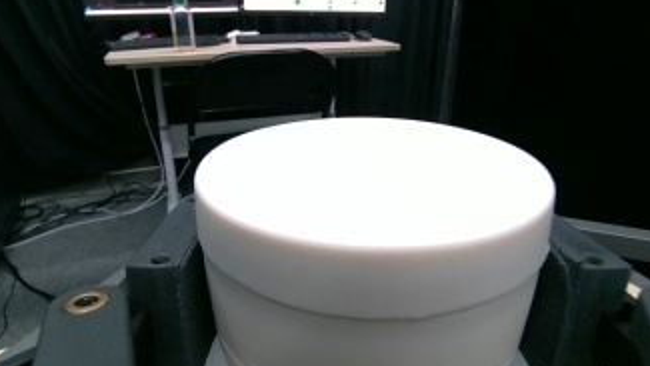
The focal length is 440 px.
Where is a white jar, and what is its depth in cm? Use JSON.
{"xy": [375, 259], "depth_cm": 5.4}
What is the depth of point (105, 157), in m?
2.041
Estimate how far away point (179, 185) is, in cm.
193.8
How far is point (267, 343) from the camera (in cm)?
6.4
